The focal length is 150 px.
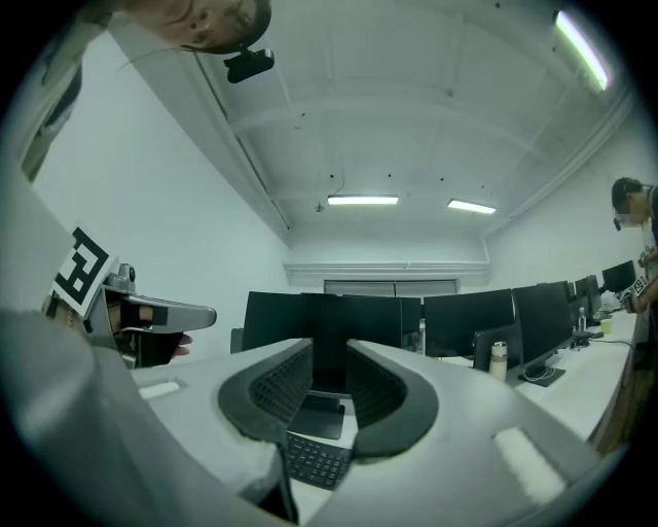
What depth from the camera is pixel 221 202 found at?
4.975ft

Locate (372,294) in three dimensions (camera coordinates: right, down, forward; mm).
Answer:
(1068, 774, 3684)

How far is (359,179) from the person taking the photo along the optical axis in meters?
2.687

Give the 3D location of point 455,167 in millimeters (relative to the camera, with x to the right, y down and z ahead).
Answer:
(2266, -1715, 2052)

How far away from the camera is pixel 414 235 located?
135.75 inches

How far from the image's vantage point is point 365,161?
2.306m

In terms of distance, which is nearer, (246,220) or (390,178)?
(246,220)

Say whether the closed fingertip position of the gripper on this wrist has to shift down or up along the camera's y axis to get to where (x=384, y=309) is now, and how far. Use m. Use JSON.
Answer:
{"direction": "down", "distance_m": 0.088}

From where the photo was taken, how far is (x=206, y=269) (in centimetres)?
133.8

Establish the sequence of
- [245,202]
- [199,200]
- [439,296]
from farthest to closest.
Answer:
[245,202]
[199,200]
[439,296]

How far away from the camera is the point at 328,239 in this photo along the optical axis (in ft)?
12.288

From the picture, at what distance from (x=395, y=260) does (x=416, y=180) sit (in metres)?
1.723

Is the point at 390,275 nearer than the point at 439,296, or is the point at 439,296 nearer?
the point at 439,296

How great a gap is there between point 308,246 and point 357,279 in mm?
1420

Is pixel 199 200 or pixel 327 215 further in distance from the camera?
pixel 327 215

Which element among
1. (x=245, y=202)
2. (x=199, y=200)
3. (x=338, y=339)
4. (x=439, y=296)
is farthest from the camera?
(x=245, y=202)

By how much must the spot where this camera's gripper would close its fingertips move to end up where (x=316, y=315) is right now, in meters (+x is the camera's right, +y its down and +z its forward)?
(-0.034, 0.112, 0.370)

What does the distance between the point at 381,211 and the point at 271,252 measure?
8.379ft

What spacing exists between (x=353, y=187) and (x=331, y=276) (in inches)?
78.37

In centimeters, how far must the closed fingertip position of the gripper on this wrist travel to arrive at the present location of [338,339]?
38.2

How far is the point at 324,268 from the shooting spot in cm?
347.2

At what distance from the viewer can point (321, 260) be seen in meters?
3.627

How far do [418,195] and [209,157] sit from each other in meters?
3.594

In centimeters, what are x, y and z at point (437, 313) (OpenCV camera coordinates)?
(63.4, 29.3, 77.9)

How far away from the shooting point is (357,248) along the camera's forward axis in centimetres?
357.5

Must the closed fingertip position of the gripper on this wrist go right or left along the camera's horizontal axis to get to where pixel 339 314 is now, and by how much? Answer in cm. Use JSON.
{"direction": "right", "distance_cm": 4.0}

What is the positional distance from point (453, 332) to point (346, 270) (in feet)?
9.034
